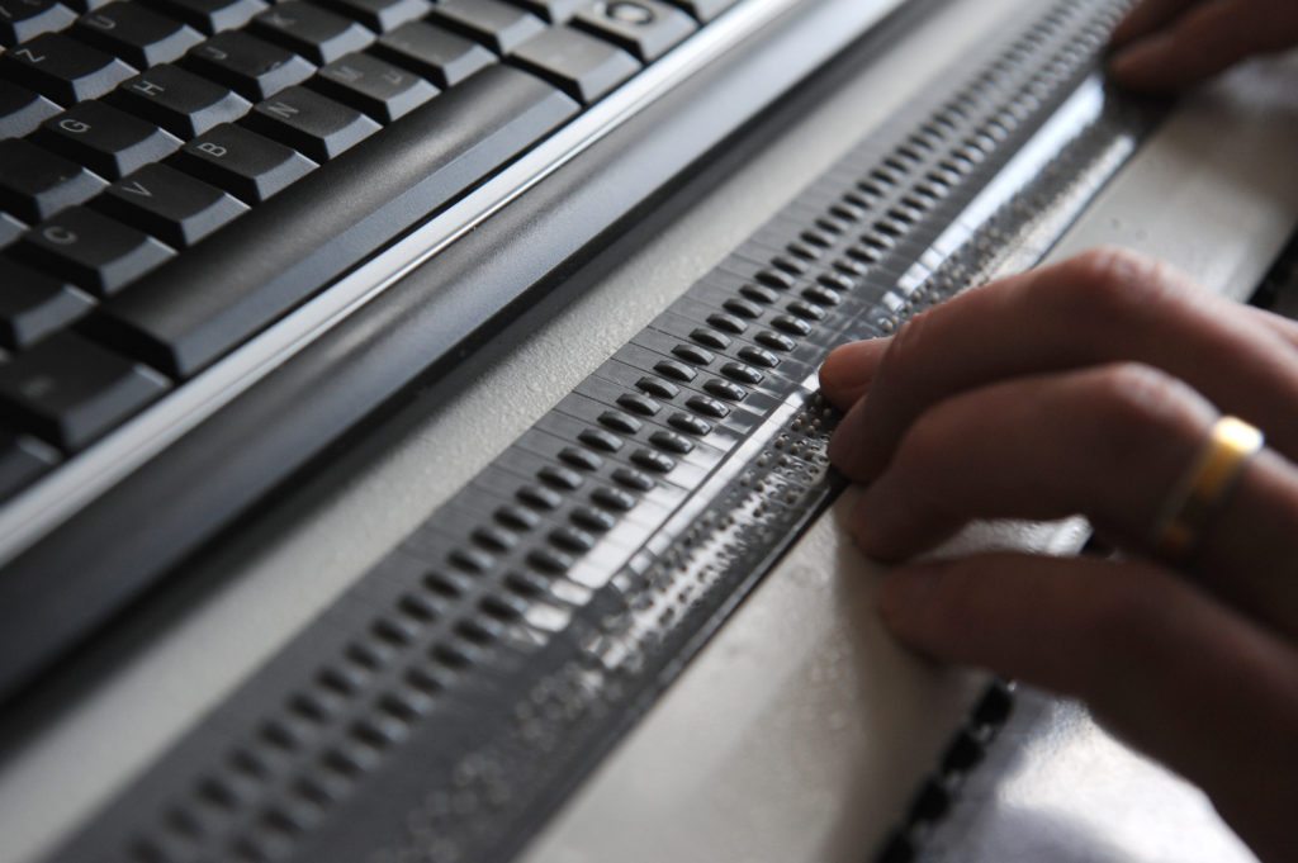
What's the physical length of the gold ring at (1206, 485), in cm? 2.3 centimeters
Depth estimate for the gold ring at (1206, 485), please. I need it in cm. 28.1 centimeters
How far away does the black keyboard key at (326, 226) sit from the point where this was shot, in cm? 31.1 centimeters
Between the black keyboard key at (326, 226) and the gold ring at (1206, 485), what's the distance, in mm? 140 millimeters
